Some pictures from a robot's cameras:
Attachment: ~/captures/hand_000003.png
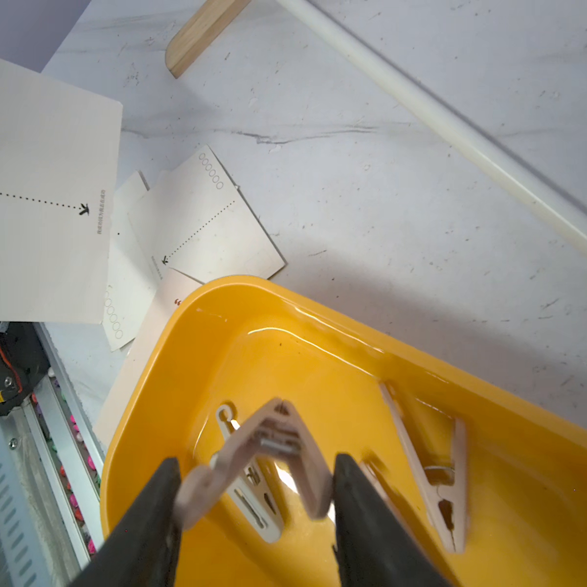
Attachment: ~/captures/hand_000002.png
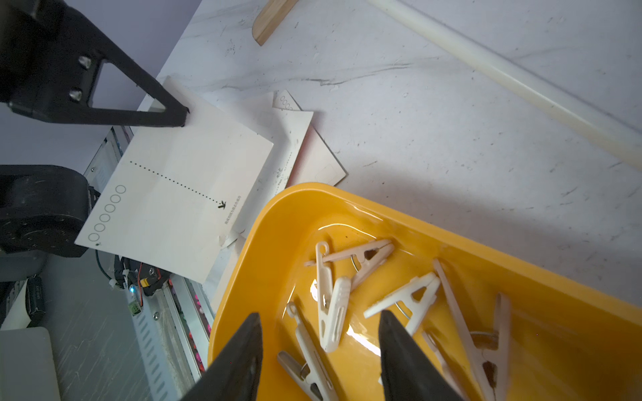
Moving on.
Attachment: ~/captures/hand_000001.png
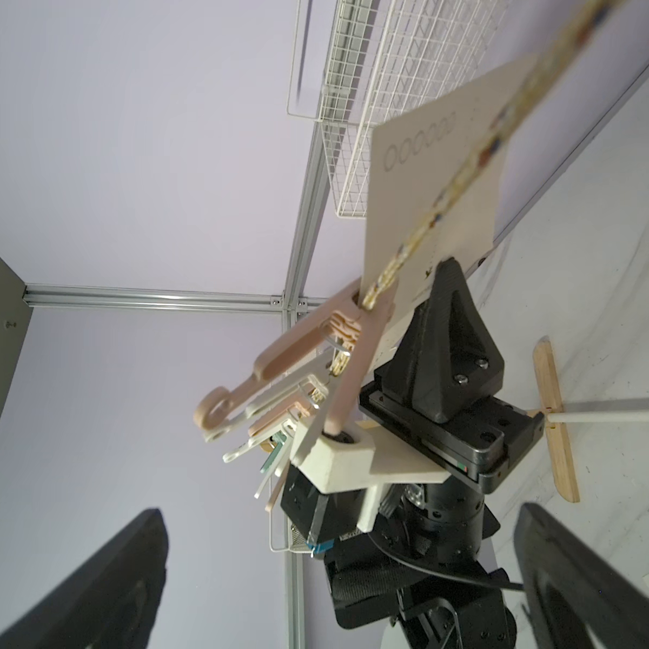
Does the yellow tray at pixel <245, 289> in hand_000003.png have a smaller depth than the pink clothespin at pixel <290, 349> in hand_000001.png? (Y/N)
N
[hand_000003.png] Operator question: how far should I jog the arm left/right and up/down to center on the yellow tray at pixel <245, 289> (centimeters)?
left 0.5, then up 0.4
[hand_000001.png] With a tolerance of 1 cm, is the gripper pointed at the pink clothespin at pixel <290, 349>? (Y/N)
N
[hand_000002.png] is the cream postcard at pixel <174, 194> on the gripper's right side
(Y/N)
N
